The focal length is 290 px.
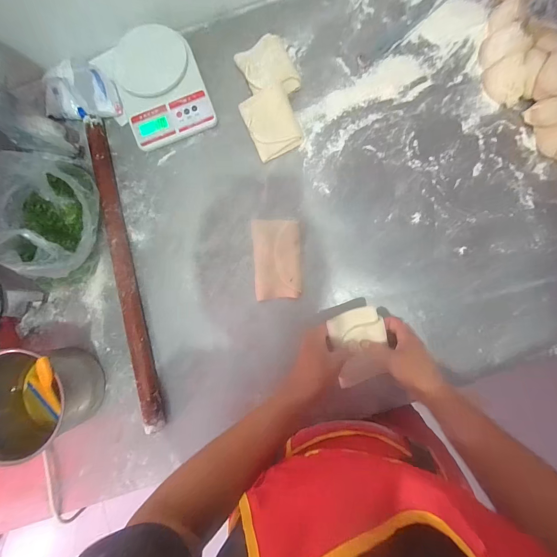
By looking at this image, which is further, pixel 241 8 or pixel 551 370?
pixel 551 370

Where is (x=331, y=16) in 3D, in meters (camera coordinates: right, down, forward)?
(0.101, -0.496, 0.554)

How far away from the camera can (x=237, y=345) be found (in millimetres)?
504

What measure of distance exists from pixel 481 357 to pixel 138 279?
605 mm

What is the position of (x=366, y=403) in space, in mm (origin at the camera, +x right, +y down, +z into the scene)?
(157, 222, 521)

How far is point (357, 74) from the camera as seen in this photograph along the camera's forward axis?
0.544 m

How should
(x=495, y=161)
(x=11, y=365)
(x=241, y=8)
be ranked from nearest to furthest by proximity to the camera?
(x=11, y=365) < (x=495, y=161) < (x=241, y=8)

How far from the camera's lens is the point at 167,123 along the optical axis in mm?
537

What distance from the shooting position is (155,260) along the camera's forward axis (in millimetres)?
527

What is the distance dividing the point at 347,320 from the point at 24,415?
564mm

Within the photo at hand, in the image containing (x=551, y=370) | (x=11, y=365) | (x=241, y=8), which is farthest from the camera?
(x=551, y=370)

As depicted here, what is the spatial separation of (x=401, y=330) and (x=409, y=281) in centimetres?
11.2

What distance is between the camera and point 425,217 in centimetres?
51.4

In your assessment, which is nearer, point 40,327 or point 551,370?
point 40,327

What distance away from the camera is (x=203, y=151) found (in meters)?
0.542

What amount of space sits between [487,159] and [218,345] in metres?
0.571

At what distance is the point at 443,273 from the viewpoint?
503mm

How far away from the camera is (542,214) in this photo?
50.1cm

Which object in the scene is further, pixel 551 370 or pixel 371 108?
pixel 551 370

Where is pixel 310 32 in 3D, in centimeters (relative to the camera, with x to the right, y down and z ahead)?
(6.1, -46.5, 55.2)

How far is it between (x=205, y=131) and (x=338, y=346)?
44.9cm

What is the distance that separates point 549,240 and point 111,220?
0.754m

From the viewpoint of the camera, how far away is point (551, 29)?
0.468 meters
